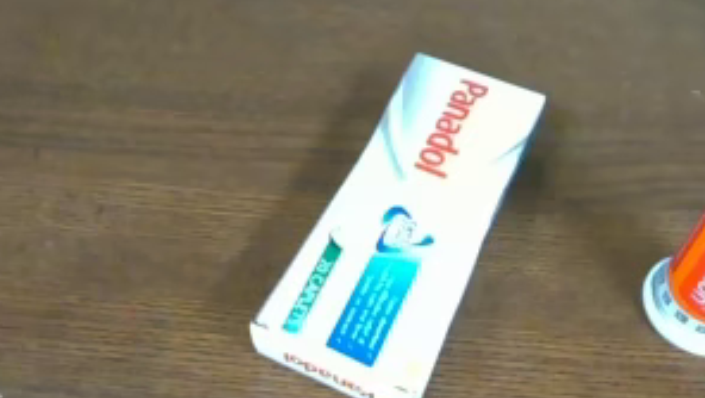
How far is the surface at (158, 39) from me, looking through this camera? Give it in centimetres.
It's about 32.6 cm away.
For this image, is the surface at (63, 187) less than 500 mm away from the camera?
Yes
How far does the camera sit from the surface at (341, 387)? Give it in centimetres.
Around 22.3 cm.
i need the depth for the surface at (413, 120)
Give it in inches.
I'd estimate 10.3 in.
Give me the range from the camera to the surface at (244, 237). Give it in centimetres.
Roughly 26.8 cm.
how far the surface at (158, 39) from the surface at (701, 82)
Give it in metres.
~0.229 m
